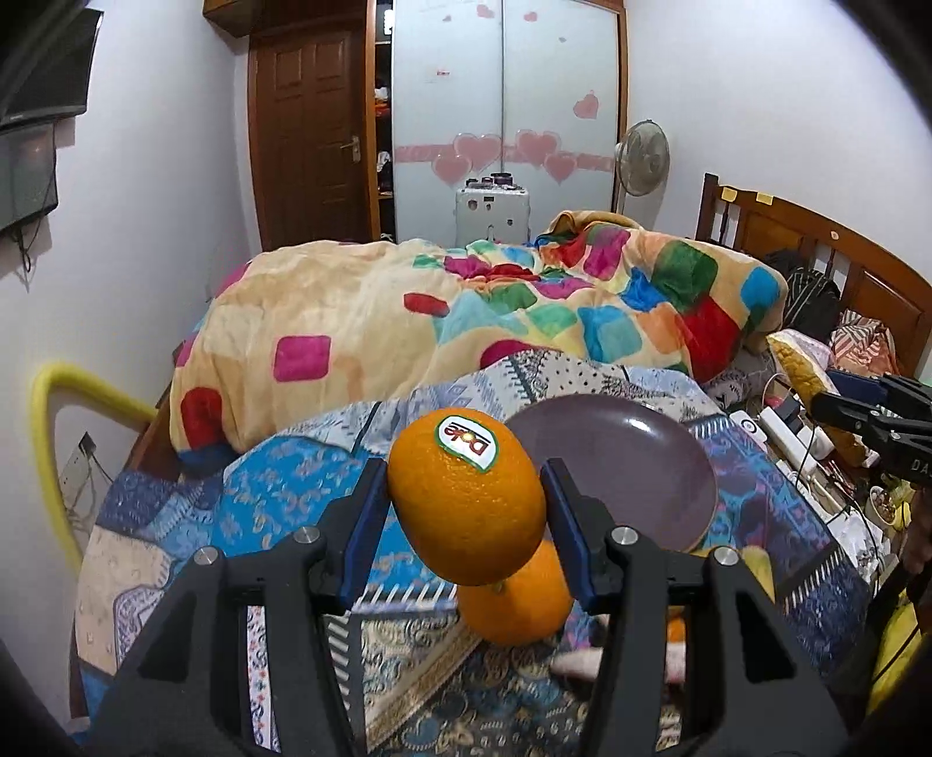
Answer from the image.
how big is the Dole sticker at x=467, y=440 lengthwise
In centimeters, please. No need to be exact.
It comes to about 2 cm.
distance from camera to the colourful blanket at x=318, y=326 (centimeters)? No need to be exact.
Approximately 54 cm.
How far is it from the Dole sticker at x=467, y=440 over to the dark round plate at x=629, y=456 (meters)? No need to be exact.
Around 0.24 m, point to point.
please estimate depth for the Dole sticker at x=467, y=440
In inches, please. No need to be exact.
The depth is 4 in.
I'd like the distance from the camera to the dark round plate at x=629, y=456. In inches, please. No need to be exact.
Estimated at 11 in.
